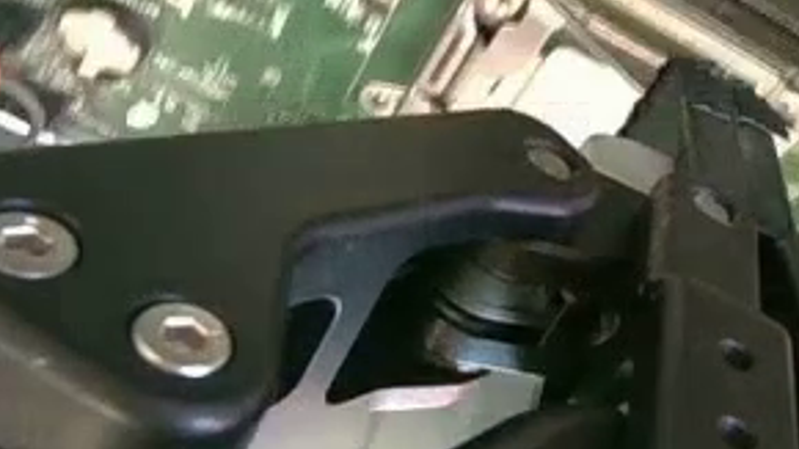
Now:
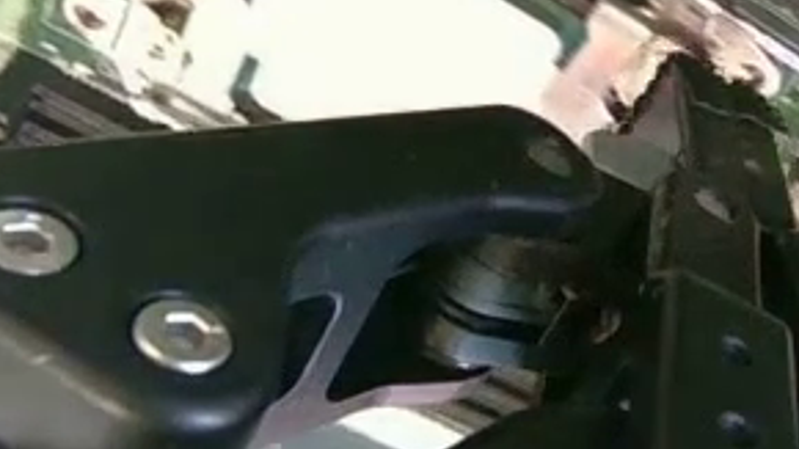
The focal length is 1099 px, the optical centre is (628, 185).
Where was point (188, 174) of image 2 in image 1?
on the gripper
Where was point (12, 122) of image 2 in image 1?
hidden
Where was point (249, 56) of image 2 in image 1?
hidden
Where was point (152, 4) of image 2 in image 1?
[424, 95]
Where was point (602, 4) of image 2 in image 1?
hidden
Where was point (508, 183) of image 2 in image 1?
on the gripper
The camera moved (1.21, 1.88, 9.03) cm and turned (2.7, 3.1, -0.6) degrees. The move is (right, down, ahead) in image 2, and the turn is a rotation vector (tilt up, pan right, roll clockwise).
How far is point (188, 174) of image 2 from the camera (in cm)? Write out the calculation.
In image 1: it moves with the camera, so can't triangulate
Estimated depth ~ 8.3 cm
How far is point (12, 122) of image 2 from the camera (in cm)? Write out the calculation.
In image 1: hidden, so can't triangulate
Estimated depth ~ 18.6 cm
